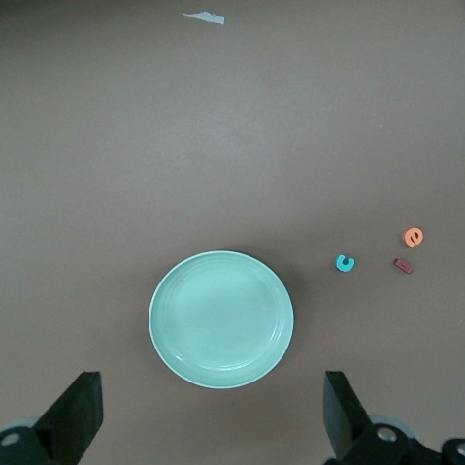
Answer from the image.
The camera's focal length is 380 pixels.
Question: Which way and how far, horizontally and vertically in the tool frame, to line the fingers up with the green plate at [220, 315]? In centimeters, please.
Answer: 1.5 left; 8.1 down

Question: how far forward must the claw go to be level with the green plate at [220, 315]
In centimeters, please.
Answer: 36.3

